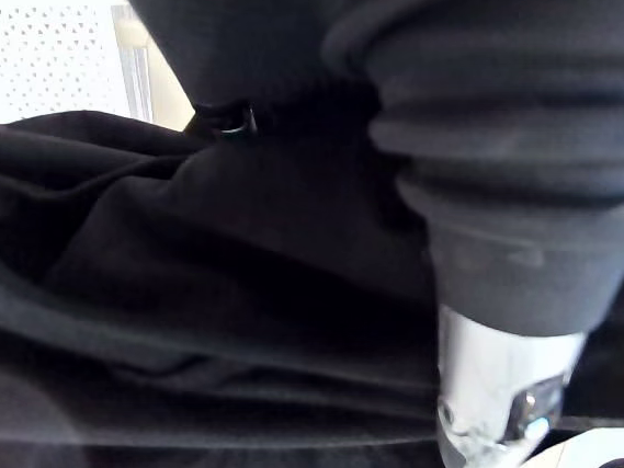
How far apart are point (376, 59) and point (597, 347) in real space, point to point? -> roughly 95 millimeters
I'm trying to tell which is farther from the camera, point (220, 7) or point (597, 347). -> point (597, 347)
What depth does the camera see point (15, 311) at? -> roughly 83 millimeters
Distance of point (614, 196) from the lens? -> roughly 46 millimeters
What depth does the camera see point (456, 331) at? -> roughly 61 millimeters
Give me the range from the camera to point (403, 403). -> roughly 82 millimeters
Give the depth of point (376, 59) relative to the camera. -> roughly 55 millimeters
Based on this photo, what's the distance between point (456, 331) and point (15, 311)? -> roughly 103 millimeters
